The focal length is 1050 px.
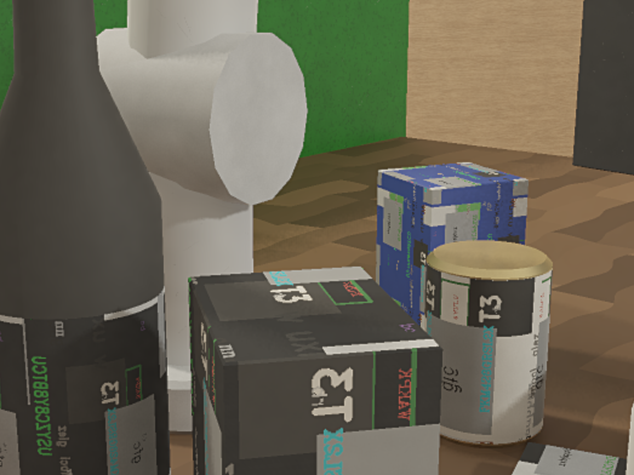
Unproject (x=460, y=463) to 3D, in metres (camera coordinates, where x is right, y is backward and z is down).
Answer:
(0.082, -0.603, 0.130)

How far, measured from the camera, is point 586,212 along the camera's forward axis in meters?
1.222

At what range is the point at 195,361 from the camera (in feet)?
1.221

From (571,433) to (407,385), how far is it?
0.362 meters

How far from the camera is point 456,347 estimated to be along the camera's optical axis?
1.999 ft

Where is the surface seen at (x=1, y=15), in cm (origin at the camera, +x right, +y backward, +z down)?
(-34.3, -113.1, -24.2)

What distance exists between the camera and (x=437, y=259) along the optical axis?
61.7cm

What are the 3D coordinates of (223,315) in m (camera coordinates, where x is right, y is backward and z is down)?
(-0.030, -0.340, 0.025)

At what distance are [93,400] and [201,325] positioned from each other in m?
0.074

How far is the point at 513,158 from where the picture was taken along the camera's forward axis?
5.147 ft

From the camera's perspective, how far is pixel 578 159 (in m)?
0.906

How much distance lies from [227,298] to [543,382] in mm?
325

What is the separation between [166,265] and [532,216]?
661 mm

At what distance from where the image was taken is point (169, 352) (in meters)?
0.651

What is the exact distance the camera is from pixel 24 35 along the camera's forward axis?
0.382 meters

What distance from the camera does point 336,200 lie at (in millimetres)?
1280
